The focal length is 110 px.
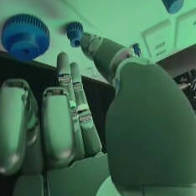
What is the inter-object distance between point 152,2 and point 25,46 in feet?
0.510

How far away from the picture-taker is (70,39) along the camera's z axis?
0.411 ft

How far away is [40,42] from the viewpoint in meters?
0.124

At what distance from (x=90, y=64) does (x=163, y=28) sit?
0.498ft

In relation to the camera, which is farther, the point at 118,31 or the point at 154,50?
the point at 154,50

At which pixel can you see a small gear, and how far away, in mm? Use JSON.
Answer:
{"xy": [74, 31], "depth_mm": 121}

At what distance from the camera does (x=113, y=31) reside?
6.04 inches

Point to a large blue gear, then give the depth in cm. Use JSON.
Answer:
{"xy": [24, 36], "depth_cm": 10.3}

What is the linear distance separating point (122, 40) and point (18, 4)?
0.158m

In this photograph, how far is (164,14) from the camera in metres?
0.131

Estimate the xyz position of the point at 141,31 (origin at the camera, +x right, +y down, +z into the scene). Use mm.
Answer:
(71, -88, 165)

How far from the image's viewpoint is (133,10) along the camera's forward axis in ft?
0.388

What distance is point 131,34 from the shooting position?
170 mm

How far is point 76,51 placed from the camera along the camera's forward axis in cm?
18.0

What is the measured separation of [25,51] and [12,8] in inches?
1.76

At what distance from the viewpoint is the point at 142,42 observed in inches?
7.73

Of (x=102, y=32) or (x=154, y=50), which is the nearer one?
(x=102, y=32)

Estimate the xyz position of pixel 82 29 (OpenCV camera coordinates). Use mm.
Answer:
(-19, -66, 126)

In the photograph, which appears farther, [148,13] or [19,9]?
[148,13]
